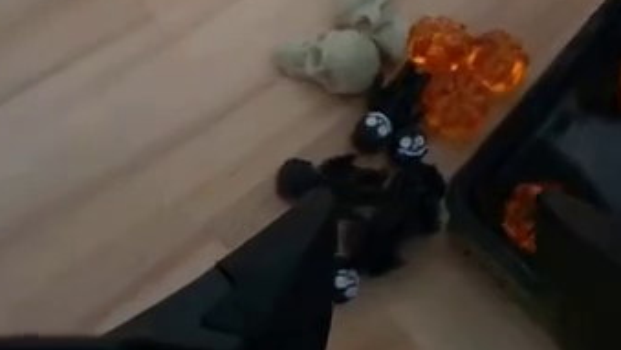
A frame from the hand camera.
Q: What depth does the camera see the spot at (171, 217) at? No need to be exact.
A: 7 in
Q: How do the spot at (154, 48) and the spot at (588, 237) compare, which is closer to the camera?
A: the spot at (588, 237)
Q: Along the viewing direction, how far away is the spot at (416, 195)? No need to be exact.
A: 7 in
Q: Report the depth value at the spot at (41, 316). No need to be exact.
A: 7 in
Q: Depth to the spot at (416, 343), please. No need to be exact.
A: 7 in
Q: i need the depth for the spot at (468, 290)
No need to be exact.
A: 8 in
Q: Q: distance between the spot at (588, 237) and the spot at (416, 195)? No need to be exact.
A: 4 in
